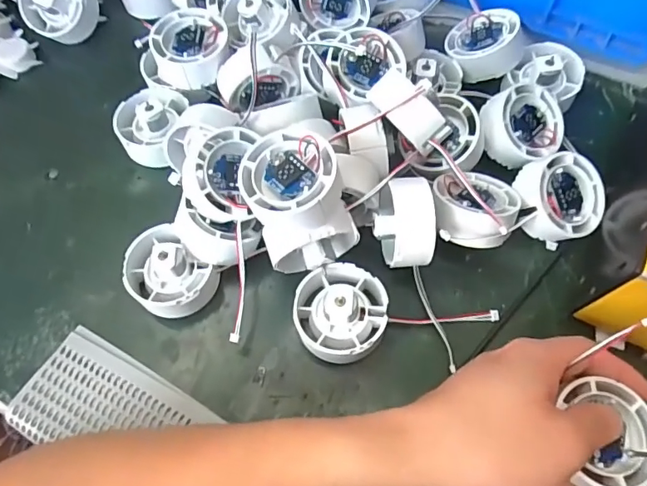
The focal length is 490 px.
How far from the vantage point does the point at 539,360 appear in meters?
0.227

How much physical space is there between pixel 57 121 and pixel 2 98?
5.5 cm

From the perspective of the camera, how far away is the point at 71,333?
0.301m

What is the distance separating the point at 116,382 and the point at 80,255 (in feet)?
0.300

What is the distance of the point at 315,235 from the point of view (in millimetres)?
273

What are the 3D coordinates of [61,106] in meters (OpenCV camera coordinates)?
(-0.205, -0.106, 0.386)

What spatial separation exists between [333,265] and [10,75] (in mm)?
309

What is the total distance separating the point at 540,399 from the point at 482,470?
39 mm

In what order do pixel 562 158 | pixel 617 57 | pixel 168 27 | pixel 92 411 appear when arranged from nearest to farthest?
pixel 92 411
pixel 562 158
pixel 168 27
pixel 617 57

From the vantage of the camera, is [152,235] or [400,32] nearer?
[152,235]

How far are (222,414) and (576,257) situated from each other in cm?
24.1

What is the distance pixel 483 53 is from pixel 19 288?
35.2 cm

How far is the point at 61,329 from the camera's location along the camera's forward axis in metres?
0.303

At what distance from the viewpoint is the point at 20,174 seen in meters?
0.352

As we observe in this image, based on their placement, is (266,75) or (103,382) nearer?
(103,382)

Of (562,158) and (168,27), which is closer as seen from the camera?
(562,158)

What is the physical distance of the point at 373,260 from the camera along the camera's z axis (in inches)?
12.54

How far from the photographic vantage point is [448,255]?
32.5 centimetres

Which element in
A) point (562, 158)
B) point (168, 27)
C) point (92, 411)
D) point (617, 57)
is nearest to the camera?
point (92, 411)

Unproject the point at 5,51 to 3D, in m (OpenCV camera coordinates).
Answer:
(-0.257, -0.155, 0.399)

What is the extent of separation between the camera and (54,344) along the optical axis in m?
0.299

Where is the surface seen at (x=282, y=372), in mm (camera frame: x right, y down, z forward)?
(-24, 76, 290)

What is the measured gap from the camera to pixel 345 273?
11.63 inches
